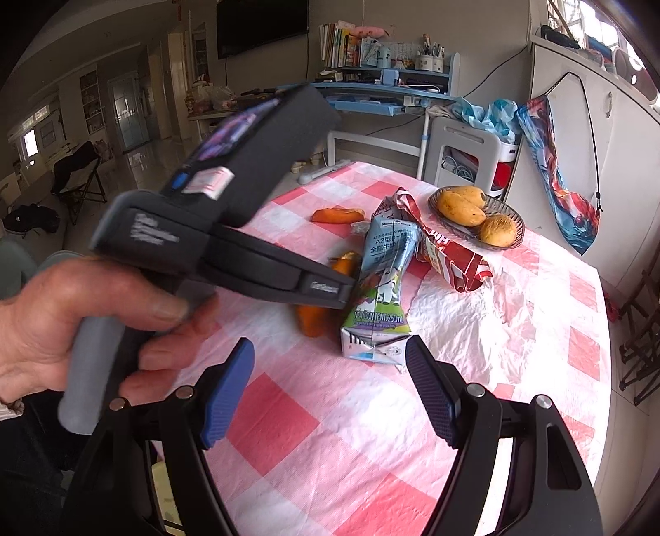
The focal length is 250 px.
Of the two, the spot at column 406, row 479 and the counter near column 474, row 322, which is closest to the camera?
spot at column 406, row 479

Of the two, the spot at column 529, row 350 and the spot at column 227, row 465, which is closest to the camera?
spot at column 227, row 465

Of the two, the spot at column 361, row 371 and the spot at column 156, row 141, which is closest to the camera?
spot at column 361, row 371

